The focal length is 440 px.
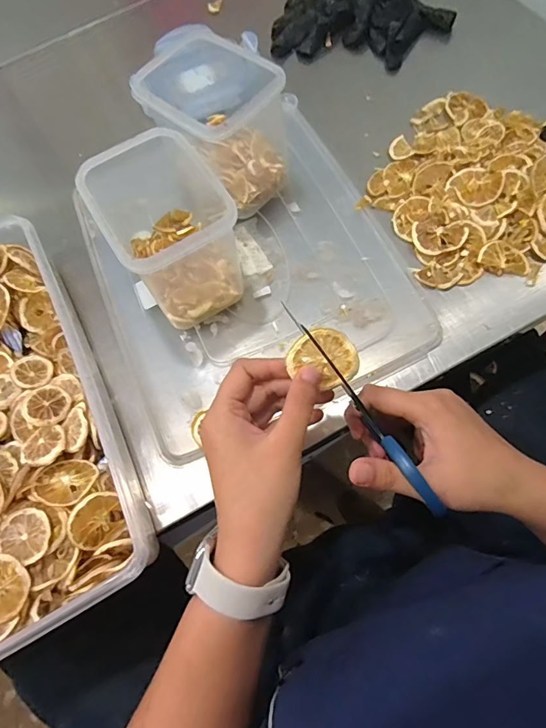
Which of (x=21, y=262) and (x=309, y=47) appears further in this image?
(x=309, y=47)

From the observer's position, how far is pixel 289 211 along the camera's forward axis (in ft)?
1.512

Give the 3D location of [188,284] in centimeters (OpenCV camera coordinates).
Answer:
(-7.9, -7.4, 40.5)

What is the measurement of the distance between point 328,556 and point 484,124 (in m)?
0.516

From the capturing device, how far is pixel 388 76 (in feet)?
1.781

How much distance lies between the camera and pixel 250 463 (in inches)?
10.59

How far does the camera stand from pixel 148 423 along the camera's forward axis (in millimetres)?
395

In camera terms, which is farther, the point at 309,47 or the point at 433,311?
the point at 309,47

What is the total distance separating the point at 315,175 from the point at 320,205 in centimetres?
4.2

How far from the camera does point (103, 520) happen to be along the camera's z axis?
1.087ft

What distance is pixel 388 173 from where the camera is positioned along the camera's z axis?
1.540ft

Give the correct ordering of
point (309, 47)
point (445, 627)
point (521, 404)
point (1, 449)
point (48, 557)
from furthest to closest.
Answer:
1. point (309, 47)
2. point (521, 404)
3. point (1, 449)
4. point (48, 557)
5. point (445, 627)

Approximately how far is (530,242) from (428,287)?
106 mm

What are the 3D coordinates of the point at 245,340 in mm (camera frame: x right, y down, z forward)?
(-27, -23, 419)

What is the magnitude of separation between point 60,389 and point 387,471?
0.940 ft

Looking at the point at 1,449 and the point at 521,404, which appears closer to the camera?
the point at 1,449

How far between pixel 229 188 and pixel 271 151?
6.5cm

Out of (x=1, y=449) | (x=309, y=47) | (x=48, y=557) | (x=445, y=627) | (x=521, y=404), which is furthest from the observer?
(x=309, y=47)

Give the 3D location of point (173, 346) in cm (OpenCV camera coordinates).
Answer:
(-9.6, -1.6, 41.9)

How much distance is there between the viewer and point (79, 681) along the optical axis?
434 millimetres

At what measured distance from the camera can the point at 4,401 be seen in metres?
0.388

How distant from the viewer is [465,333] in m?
0.402

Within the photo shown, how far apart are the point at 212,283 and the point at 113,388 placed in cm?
13.8
